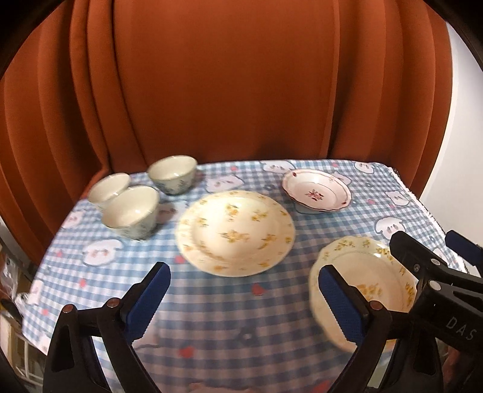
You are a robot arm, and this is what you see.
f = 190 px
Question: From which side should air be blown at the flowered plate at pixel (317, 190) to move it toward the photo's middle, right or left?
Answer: Right.

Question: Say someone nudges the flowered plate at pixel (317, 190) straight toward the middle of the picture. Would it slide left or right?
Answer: Left.

